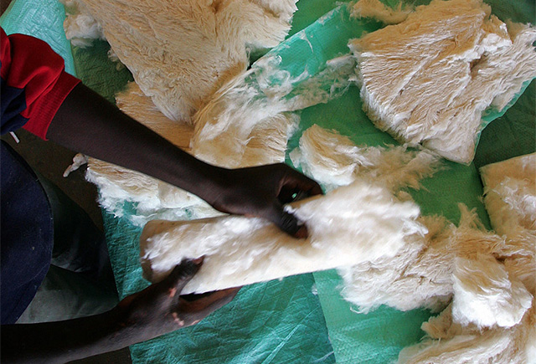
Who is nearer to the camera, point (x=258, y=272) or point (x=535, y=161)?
Point (x=258, y=272), by the look of it.
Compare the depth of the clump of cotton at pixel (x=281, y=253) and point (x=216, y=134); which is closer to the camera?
The clump of cotton at pixel (x=281, y=253) sits closer.
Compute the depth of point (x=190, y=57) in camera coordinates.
It's 90.9 cm away.
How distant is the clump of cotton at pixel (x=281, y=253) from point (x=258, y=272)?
Looks like 4.8 cm.
